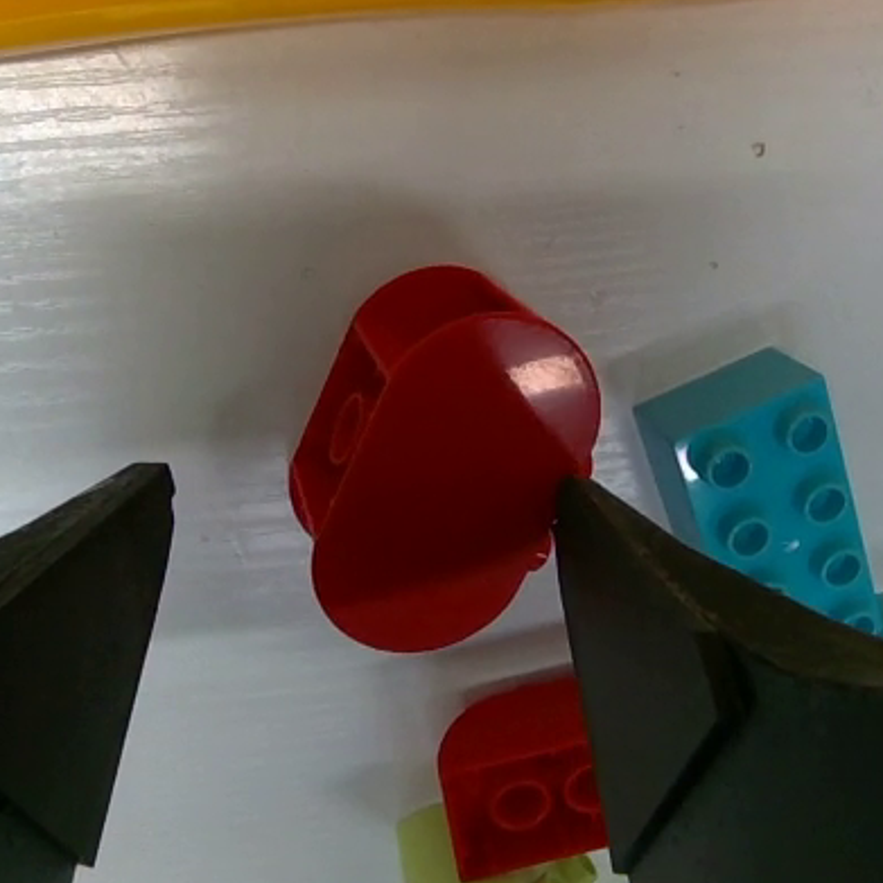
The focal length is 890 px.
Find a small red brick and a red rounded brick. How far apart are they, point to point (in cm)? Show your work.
Small red brick: at (527, 777), depth ≈ 18.1 cm
Red rounded brick: at (439, 443), depth ≈ 13.6 cm
Gap across the image ≈ 7.4 cm
Depth gap = 18.1 − 13.6 = 4.5 cm
Straight-line distance = √(gap across the image² + depth gap²) = √(7.4² + 4.5²) = 8.7 cm
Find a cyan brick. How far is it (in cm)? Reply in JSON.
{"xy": [759, 482], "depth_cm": 16.8}
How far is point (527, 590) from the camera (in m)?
0.19
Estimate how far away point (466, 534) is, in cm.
14.4
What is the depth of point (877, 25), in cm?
16.2
